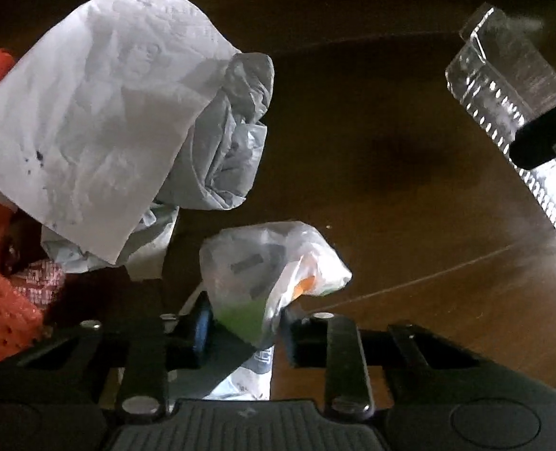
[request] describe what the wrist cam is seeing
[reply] A dark gripper is over a crumpled clear plastic item on a brown surface, with whitish sheet-like material and some red items at the left and a clear ridged plastic object at the upper right.
[request] How far from the camera would you say the dark wooden floor at (393, 164) is (centimeters)?
[reply] I'd say 17.3 cm.
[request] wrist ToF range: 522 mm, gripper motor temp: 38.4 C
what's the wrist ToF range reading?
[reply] The wrist ToF range reads 522 mm.
[request] What is the depth value of the spot at pixel (78, 368) (centimeters)?
[reply] The depth is 6.7 cm.
[request] I'd like the distance from the camera to the spot at pixel (399, 144). [centimeters]
[reply] About 17.4 cm from the camera.
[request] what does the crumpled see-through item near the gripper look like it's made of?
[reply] thin clear plastic
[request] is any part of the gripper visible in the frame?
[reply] yes, along the bottom edge
[request] How far into the scene is the spot at pixel (414, 125), counting from the camera (centimeters)?
[reply] About 17.4 cm from the camera.
